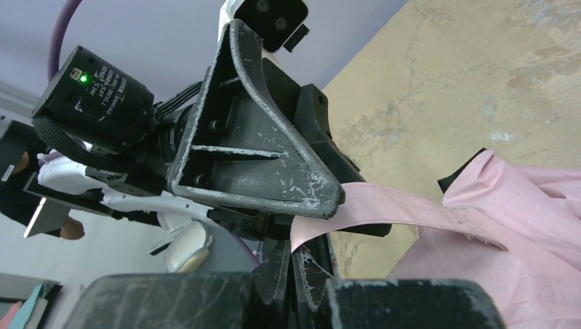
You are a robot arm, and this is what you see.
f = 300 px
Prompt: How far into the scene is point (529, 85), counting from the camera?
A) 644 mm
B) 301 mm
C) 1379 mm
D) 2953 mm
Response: B

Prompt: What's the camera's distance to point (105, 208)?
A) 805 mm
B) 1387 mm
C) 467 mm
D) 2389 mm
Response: C

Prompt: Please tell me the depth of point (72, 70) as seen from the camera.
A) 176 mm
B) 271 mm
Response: A

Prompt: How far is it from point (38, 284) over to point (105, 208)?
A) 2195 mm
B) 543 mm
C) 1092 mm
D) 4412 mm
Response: A

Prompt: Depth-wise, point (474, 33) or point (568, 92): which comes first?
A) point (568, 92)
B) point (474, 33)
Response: A

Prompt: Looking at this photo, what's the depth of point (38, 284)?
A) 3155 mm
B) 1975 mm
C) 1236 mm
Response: B

